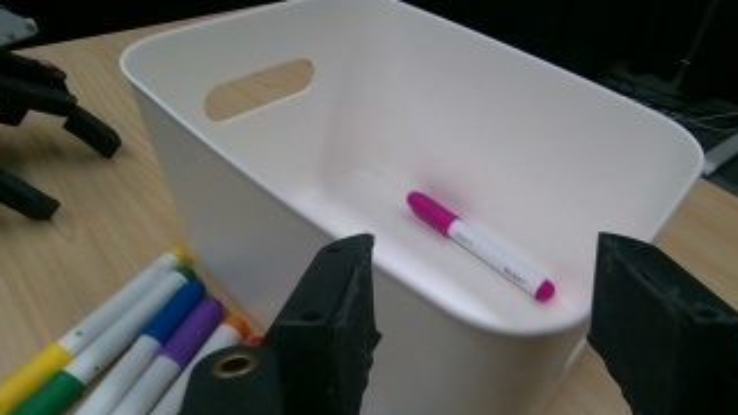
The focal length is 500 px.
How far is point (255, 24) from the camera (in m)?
0.294
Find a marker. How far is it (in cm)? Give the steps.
Location: (429, 212)
Endpoints: (408, 197), (550, 293)
Size in pixels = √((550 - 408)² + (293 - 197)²) = 171 px
True size ≈ 12.8 cm
Distance = focal length × true size / size in pixels = 500 × 12.8 / 171 = 37.4 cm
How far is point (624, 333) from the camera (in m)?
0.084
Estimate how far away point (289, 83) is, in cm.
53.0
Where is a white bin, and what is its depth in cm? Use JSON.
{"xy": [429, 111], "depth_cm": 35.7}
